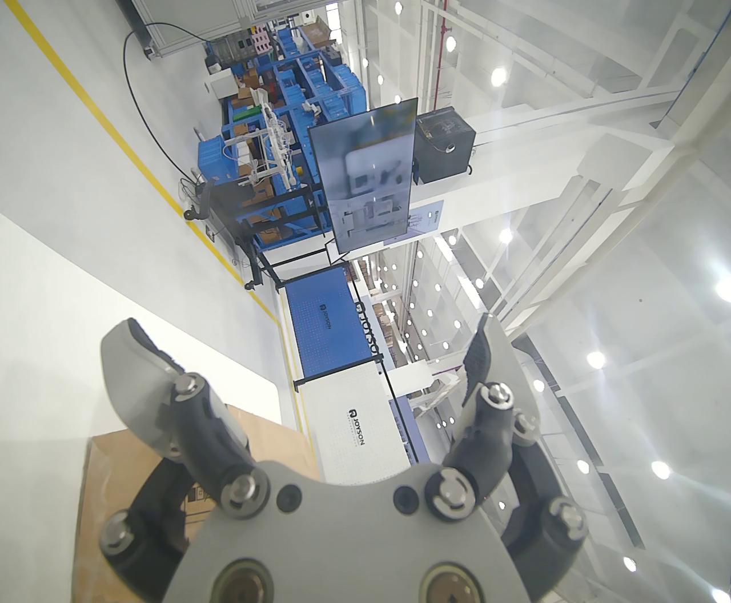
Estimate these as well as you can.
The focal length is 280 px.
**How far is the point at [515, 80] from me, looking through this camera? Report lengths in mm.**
3773 millimetres

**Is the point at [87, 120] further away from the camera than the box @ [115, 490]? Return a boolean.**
True

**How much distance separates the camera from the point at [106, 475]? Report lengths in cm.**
24.9 centimetres

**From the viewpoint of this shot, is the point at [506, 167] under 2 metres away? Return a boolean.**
False

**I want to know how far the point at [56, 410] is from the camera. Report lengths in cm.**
25.1 centimetres

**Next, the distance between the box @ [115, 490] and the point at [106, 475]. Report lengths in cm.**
1.9 centimetres

